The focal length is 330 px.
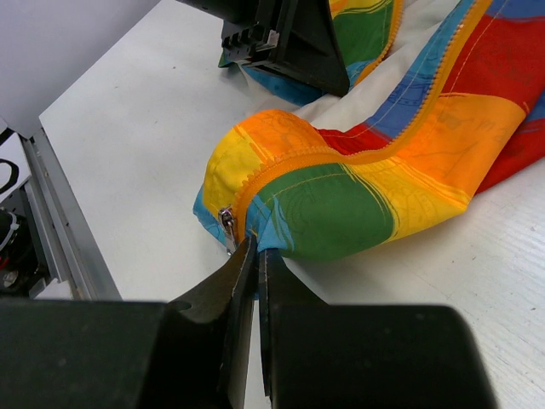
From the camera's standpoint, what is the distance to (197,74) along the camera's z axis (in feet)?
1.38

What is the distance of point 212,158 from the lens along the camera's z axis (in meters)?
0.16

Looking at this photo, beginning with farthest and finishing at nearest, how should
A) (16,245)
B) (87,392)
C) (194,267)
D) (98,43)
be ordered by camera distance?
(98,43) > (16,245) > (194,267) > (87,392)

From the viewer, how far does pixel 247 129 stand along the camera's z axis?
0.497 feet

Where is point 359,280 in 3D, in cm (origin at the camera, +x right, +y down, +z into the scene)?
(5.3, 4.4, 20.4)

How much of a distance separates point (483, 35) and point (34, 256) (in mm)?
456

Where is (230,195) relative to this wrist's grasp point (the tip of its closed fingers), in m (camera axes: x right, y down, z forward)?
(-0.013, -0.023, 0.002)

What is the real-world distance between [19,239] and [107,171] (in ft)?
0.43

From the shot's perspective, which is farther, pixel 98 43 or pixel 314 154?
pixel 98 43

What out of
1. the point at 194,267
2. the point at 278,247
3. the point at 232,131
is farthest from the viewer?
the point at 194,267

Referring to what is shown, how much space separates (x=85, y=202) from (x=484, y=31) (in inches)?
16.00

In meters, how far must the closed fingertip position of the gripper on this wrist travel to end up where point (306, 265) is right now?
0.08

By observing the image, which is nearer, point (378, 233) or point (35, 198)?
point (378, 233)

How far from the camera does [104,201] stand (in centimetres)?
37.1

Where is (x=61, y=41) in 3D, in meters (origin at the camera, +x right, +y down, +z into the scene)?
(-0.382, -0.304, 0.596)

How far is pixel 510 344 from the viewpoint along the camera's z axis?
158 mm

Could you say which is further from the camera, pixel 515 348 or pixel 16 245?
pixel 16 245

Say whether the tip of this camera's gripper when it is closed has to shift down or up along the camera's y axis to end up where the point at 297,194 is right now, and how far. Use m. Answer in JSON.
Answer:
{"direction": "up", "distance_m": 0.023}

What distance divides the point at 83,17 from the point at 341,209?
68.2 centimetres

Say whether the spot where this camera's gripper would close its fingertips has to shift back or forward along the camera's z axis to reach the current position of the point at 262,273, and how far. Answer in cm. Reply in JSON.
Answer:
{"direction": "back", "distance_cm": 4.5}

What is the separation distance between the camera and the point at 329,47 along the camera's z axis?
25.2cm

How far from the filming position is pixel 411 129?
21.2 cm

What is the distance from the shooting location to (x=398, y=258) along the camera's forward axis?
20.1 cm

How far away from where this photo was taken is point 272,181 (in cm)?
14.0

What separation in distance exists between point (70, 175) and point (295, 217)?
0.41 m

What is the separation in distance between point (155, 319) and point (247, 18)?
0.23m

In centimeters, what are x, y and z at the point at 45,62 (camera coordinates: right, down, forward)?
(-41.2, -26.6, 59.7)
